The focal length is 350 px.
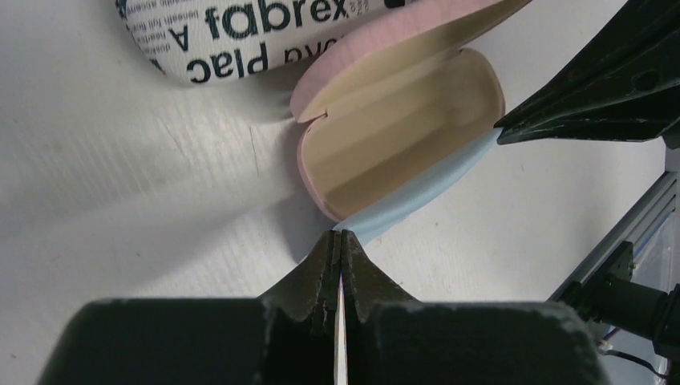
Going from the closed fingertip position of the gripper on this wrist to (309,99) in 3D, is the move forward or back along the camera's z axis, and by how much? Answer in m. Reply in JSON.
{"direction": "back", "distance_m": 0.019}

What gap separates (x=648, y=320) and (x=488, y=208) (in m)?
0.29

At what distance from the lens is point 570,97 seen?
6.61 inches

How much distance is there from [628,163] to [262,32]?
543mm

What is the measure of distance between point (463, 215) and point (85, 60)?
254 mm

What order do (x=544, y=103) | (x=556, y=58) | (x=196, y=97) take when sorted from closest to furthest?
1. (x=196, y=97)
2. (x=544, y=103)
3. (x=556, y=58)

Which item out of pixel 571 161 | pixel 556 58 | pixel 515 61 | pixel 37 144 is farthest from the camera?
pixel 571 161

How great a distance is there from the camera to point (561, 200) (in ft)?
1.24

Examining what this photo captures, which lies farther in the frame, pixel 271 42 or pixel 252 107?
pixel 252 107

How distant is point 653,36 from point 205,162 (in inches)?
7.78

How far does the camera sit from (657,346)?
39.6cm

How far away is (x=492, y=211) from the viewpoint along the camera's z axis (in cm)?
30.3

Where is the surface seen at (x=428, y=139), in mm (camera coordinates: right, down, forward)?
(49, -41, 221)

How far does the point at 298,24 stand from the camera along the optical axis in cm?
13.9

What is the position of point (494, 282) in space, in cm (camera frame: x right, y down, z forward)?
(13.3, 7.3, 32.3)

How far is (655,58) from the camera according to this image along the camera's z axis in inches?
5.45

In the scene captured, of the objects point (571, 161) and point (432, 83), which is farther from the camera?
point (571, 161)

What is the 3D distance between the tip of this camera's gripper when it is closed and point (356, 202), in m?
0.04

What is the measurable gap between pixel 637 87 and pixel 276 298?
0.17 meters

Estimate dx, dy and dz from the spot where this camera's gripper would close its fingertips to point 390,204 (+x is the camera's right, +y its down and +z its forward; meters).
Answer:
(0.021, -0.018, 0.024)

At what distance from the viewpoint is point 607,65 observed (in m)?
0.15

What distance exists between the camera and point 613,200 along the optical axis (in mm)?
468

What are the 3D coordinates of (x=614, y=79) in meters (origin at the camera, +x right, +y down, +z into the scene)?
(0.116, -0.055, 0.152)

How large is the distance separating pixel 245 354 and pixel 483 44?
0.29 m

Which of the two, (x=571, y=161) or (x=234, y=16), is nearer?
(x=234, y=16)

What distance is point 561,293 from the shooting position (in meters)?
0.42

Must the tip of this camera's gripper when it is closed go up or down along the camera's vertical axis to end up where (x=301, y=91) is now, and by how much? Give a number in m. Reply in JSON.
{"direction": "up", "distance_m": 0.061}
